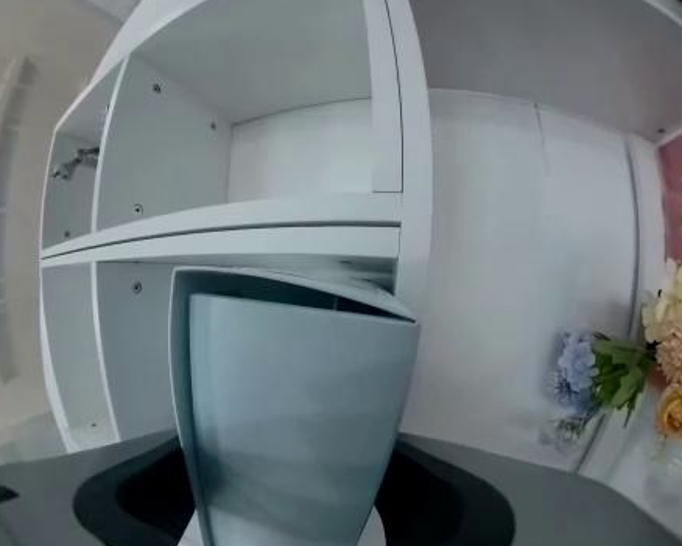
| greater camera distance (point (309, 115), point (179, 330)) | point (309, 115) |
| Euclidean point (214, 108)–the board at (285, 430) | 50.4 cm |
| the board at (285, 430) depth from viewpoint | 5.2 cm |
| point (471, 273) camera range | 33.5 cm |
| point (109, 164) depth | 19.5 cm |
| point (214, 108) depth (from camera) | 35.6 cm |
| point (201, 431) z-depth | 5.1 cm |
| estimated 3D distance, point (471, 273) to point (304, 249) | 29.1 cm |
